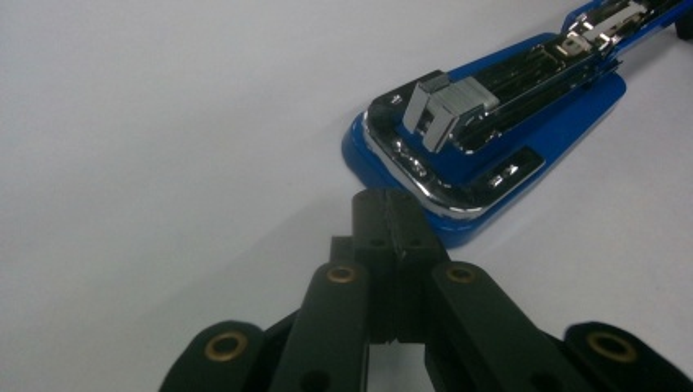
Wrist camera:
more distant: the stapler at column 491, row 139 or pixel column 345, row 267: stapler at column 491, row 139
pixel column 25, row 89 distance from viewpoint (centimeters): 12.1
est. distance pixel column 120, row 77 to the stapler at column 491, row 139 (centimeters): 13.3
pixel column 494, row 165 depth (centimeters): 11.6
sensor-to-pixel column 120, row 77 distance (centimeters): 13.0
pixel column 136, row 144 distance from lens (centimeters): 11.6
